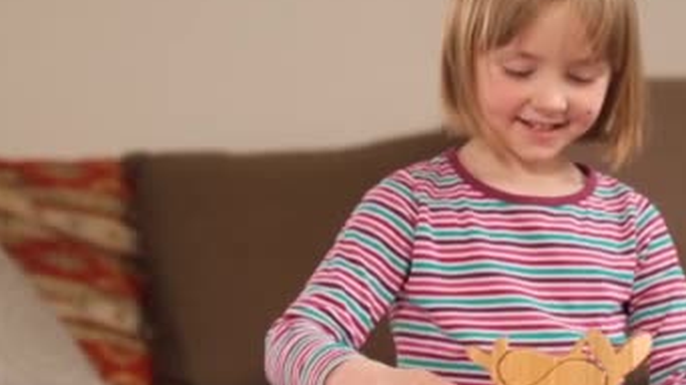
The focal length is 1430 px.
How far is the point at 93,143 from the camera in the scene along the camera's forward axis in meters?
2.39

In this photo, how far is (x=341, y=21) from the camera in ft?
7.83

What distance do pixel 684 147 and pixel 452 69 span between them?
1.01 meters

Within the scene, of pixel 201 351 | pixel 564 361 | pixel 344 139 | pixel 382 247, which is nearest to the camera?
pixel 564 361

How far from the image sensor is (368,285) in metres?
1.15

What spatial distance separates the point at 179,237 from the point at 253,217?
0.11m

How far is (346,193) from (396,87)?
362mm

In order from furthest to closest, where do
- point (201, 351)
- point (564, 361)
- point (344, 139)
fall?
point (344, 139)
point (201, 351)
point (564, 361)

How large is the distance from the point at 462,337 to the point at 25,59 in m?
1.43

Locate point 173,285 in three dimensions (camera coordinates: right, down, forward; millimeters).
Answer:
(-242, 134, 2073)

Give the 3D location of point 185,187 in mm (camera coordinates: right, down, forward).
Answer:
(-230, -7, 2124)

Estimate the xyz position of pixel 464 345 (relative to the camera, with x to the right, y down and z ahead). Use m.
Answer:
(0.10, 0.12, 1.15)

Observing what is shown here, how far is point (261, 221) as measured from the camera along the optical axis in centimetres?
208

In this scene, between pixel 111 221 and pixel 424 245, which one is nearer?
pixel 424 245

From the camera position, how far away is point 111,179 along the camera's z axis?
220cm

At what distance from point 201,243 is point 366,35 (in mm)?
515

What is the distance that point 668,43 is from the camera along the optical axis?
7.78ft

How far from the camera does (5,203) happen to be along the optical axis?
2108 mm

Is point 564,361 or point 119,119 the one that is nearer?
point 564,361

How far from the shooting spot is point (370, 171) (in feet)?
6.88

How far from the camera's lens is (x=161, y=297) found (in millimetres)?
2088

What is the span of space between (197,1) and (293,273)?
582 millimetres

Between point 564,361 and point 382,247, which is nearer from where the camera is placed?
point 564,361
